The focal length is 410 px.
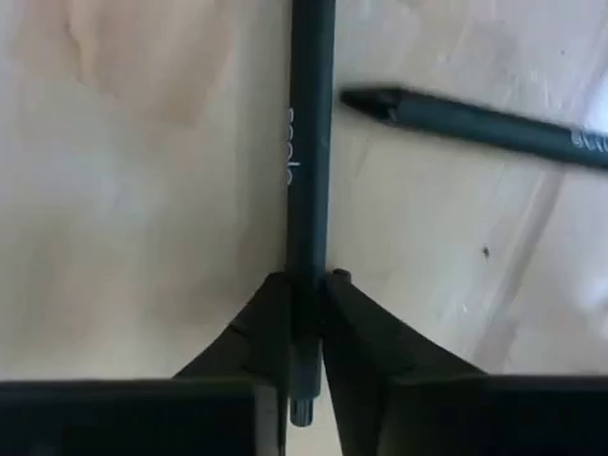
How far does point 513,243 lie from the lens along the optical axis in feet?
0.378

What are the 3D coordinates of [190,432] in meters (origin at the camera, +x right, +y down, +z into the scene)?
(-0.010, 0.018, 0.036)

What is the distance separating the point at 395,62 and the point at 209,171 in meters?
0.049

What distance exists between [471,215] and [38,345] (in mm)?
109

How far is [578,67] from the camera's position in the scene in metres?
0.107

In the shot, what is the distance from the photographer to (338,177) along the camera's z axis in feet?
0.323

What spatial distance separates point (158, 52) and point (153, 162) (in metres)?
0.023

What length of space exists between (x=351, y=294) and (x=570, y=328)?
80mm

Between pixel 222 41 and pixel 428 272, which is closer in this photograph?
pixel 222 41

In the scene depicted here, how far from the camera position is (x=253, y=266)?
3.87 inches

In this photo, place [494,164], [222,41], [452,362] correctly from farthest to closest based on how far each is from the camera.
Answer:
[494,164]
[222,41]
[452,362]

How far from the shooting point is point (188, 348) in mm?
99

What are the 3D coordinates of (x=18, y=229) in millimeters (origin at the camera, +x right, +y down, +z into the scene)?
(-60, 0, 82)

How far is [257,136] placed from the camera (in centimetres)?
9.2

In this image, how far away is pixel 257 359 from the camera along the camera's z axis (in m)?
0.063

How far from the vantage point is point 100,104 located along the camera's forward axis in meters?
0.081

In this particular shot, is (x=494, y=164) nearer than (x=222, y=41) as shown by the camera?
No

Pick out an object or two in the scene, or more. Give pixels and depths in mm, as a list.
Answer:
- dark pen [310, 151]: 92 mm
